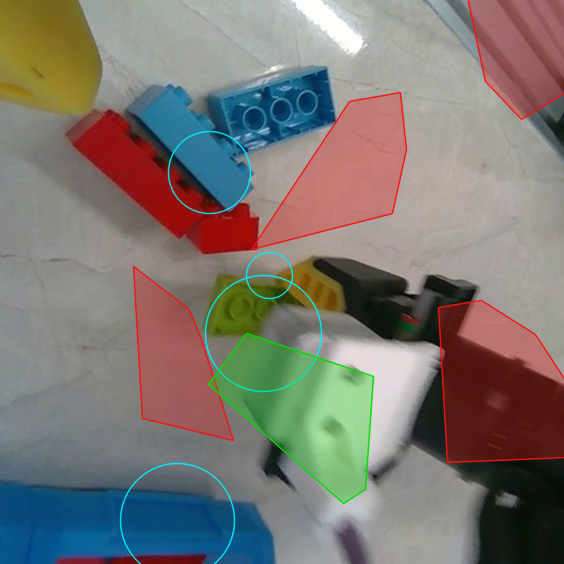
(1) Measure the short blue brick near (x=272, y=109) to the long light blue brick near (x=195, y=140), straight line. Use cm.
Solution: Approx. 4.6 centimeters.
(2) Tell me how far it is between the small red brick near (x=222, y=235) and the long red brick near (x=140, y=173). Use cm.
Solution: Approx. 5.2 centimeters.
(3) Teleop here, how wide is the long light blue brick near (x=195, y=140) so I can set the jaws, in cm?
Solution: Approx. 2.5 centimeters.
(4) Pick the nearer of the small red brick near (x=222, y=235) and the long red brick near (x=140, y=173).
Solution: The long red brick.
